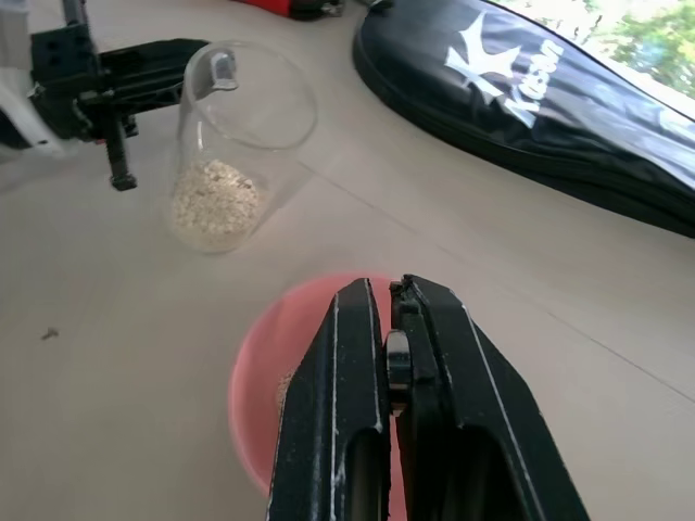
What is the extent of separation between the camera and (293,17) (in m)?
0.425

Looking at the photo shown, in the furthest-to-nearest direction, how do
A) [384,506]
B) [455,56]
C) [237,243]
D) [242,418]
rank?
1. [455,56]
2. [237,243]
3. [242,418]
4. [384,506]

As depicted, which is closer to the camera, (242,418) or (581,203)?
(242,418)

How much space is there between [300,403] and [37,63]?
8.53 inches

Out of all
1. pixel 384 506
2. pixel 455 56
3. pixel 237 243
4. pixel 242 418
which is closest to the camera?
pixel 384 506

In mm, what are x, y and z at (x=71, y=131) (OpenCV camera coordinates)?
(-138, -64, 216)

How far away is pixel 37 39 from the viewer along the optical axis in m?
0.197

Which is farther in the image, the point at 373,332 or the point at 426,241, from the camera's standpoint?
the point at 426,241

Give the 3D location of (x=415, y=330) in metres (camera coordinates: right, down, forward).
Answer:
(0.012, 0.012, 0.073)

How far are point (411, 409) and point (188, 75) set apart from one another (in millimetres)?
192

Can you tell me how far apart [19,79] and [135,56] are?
5.0 cm

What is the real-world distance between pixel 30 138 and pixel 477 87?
0.326 metres

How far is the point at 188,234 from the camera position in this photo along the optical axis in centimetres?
27.3

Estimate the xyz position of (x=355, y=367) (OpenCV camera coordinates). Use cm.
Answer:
(0.2, 1.6, 6.4)

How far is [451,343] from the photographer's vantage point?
2.68 inches

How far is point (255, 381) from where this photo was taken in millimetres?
195

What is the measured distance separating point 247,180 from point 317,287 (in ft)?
0.368

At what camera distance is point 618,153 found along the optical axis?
344 millimetres

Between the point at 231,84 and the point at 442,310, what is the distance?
0.623ft

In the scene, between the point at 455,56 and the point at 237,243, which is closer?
the point at 237,243

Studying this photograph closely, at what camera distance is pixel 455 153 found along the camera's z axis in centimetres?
38.8

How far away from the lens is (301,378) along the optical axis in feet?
0.215

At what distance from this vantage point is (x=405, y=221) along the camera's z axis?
1.104 feet
